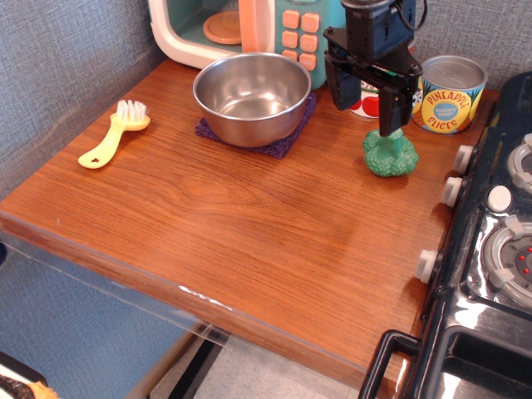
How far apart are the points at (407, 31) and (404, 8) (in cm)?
2.0
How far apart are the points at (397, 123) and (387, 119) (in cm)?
2.0
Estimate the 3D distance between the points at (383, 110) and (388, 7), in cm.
7.5
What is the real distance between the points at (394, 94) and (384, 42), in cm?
4.0
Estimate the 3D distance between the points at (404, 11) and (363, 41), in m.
0.036
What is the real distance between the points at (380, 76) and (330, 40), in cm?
6.0
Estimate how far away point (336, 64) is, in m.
0.419
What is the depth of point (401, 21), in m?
0.376
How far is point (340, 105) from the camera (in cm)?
44.8
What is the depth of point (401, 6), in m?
0.367
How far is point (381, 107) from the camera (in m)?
0.394
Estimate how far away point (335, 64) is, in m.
0.418
